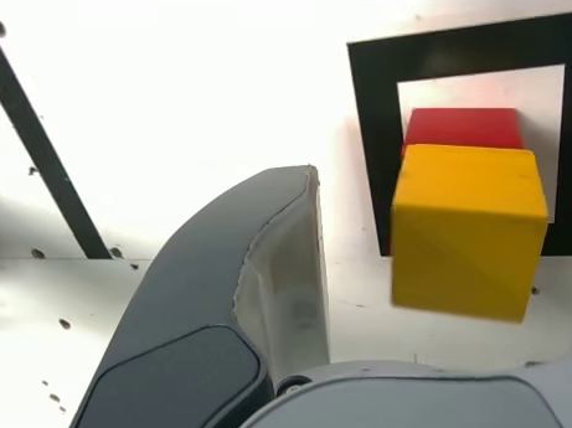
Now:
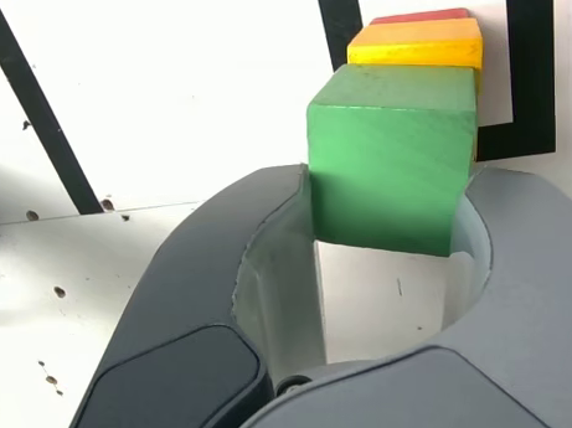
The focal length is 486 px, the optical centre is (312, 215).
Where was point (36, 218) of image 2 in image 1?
[42, 257]
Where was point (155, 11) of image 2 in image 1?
[174, 77]
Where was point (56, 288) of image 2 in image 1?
[61, 320]
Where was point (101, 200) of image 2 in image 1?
[109, 247]
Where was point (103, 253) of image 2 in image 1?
[110, 295]
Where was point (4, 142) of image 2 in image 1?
[9, 183]
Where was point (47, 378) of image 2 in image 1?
[50, 396]
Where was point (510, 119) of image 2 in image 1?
[552, 220]
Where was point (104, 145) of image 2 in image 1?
[114, 198]
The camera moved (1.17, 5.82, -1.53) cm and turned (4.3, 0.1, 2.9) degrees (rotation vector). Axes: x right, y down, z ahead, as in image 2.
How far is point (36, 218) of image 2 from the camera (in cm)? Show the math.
In image 1: (42, 257)
Lens distortion: small
Corrected for the turn = (42, 257) rotated by (-4.3, -0.1, -2.9) degrees = (41, 308)
Shift in y = 308 - 218 = 90 px
Pixels from centre = 308 - 215 = 93 px
Depth = (focal length · move down - pixels from centre · move ahead) / shift = (486 · 5.82 - 93 · (-1.53)) / 90 = (2828.52 - (-142.29)) / 90 = 2970.81 / 90 = 33.0 cm
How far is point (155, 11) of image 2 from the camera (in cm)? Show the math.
In image 1: (174, 77)
Lens distortion: small
Corrected for the turn = (174, 77) rotated by (-4.3, -0.1, -2.9) degrees = (170, 123)
Shift in y = 123 - 11 = 112 px
Pixels from centre = 123 - 215 = -92 px
Depth = (focal length · move down - pixels from centre · move ahead) / shift = (486 · 5.82 - (-92) · (-1.53)) / 112 = (2828.52 - 140.76) / 112 = 2687.76 / 112 = 24.0 cm
